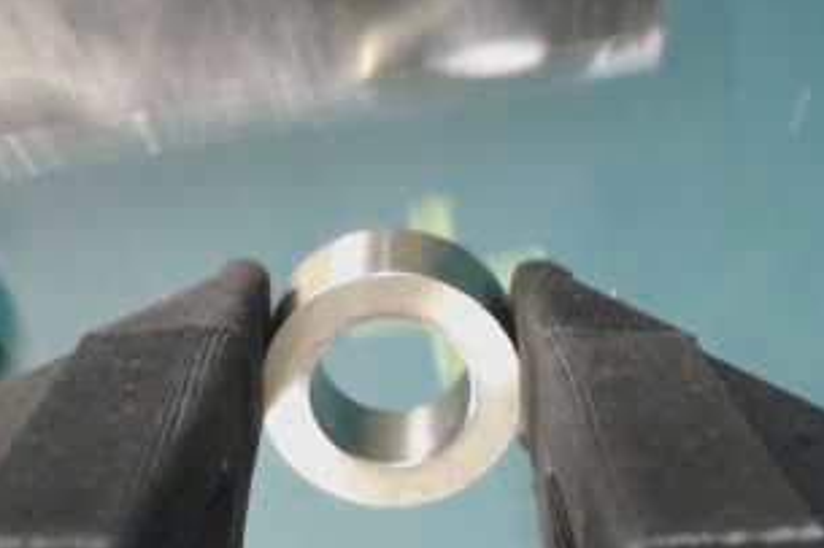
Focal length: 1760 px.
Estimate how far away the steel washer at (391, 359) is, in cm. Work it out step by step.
True size ≈ 2.6 cm
Edges: (391, 230), (391, 508)
Size in the image = 508 − 230 = 278 px
Distance = focal length × true size / size in the image = 1760 × 2.6 / 278 = 16.5 cm
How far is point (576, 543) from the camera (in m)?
0.127
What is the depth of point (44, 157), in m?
0.226
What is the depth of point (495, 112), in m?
0.223
